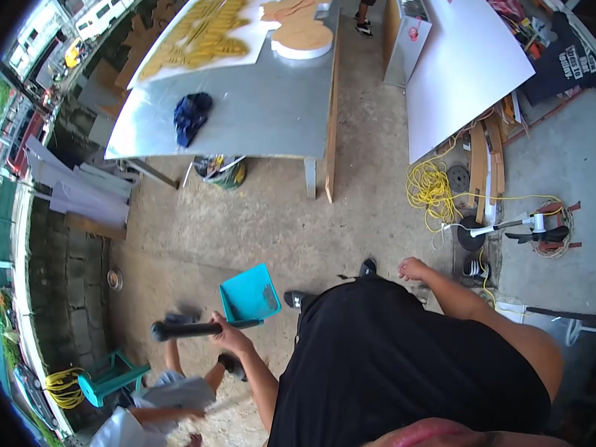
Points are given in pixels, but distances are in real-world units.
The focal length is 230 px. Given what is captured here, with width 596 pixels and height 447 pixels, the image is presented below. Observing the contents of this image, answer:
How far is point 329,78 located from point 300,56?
222mm

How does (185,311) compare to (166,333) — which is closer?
(166,333)

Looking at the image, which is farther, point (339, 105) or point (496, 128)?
point (339, 105)

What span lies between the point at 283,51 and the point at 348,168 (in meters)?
0.973

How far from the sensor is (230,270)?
1.572m

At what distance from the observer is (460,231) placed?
147.0 cm

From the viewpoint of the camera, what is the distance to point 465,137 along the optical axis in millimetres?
1188

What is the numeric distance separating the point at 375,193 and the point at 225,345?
145.3 cm

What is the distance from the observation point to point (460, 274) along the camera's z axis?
1387 millimetres

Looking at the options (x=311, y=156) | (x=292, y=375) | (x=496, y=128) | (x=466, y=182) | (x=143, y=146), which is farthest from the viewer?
(x=466, y=182)

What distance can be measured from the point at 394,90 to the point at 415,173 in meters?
0.837

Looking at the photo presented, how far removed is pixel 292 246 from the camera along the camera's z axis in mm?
1565

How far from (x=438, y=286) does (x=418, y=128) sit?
140.8 centimetres

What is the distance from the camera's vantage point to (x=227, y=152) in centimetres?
89.0

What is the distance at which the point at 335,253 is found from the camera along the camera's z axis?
1536 mm

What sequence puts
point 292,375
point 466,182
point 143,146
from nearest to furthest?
1. point 292,375
2. point 143,146
3. point 466,182

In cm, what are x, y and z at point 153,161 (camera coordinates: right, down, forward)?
(-135.6, -56.2, 180.4)

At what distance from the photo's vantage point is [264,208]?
1608 millimetres

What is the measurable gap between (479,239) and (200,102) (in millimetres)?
2052

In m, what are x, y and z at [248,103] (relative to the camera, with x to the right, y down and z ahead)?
(-0.231, -0.530, 0.923)

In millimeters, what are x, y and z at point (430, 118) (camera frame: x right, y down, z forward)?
(897, -732, 1287)

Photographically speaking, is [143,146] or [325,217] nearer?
[143,146]

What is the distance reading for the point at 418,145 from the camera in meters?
1.473
